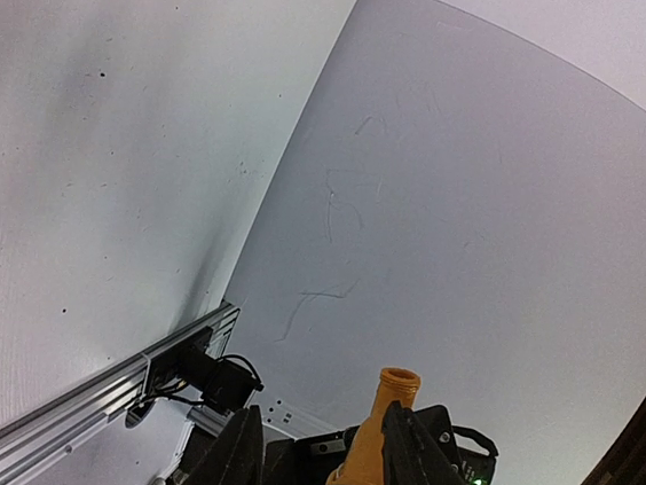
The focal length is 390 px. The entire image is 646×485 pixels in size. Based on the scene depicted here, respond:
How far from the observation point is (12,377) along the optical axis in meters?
0.267

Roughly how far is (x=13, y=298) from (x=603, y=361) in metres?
0.961

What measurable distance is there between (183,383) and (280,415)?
18.2 cm

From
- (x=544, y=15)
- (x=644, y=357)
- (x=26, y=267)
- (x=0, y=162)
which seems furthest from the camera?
(x=644, y=357)

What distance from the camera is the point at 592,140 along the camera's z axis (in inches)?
24.47

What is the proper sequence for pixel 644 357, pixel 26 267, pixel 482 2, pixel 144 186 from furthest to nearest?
pixel 644 357, pixel 482 2, pixel 144 186, pixel 26 267

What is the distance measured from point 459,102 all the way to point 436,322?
0.421 meters

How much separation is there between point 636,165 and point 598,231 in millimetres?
166

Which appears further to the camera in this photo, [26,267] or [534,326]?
[534,326]

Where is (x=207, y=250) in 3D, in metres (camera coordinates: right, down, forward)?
(-0.180, 0.013, 0.592)

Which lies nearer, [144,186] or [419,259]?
[144,186]

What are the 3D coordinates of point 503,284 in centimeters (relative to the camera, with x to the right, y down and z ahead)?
(34.4, 8.3, 68.9)

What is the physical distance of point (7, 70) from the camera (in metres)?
0.164

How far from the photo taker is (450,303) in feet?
2.342

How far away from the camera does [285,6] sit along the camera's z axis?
1.431 ft

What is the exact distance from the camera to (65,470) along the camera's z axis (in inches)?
15.27

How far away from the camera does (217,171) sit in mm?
501

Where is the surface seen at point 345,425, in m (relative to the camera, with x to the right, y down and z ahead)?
(0.048, 0.400, 0.789)

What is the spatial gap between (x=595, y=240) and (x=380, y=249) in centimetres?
43.5

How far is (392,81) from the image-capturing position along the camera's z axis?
686 millimetres

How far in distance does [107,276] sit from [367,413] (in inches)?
23.92

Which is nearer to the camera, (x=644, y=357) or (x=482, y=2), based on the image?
(x=482, y=2)

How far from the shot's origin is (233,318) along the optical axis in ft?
2.592
